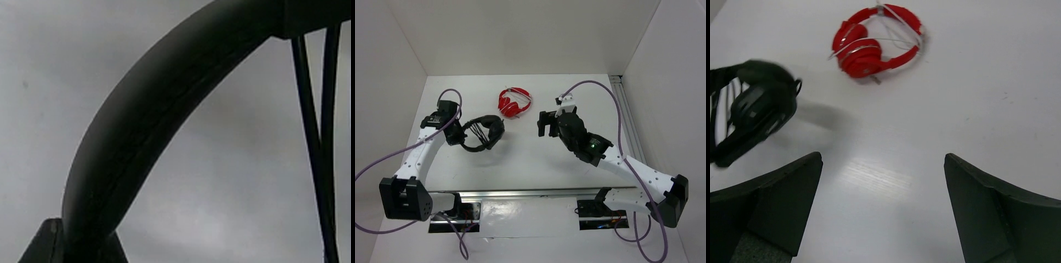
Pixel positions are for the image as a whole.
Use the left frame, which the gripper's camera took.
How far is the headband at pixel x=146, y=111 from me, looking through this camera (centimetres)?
~10.2 centimetres

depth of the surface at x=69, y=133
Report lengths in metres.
~0.257 metres

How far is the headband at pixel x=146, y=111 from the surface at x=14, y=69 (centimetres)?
~15.7 centimetres

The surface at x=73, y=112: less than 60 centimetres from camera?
Yes

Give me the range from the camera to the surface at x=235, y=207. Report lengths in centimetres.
~29.1 centimetres

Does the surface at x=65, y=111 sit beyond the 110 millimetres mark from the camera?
Yes

